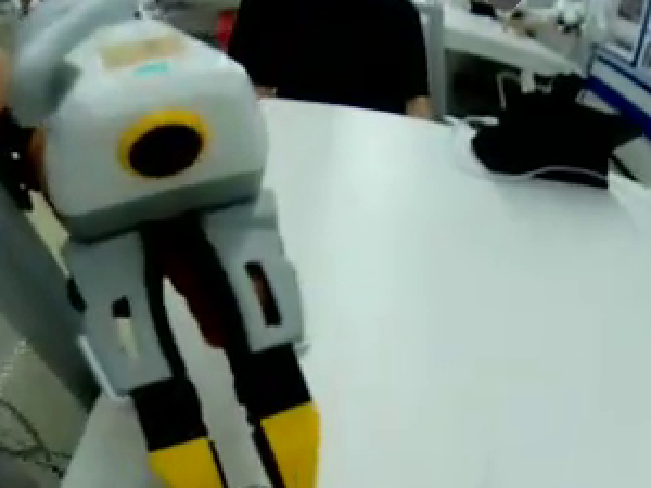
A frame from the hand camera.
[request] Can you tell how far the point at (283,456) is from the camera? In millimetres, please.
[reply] 139 millimetres
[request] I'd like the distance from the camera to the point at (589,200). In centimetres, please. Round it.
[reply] 54 centimetres
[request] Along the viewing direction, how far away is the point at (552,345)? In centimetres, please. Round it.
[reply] 31 centimetres
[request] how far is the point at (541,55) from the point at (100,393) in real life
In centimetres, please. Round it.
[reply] 213 centimetres
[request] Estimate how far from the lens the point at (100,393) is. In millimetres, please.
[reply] 246 millimetres
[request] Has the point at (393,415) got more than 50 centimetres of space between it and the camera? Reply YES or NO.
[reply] NO
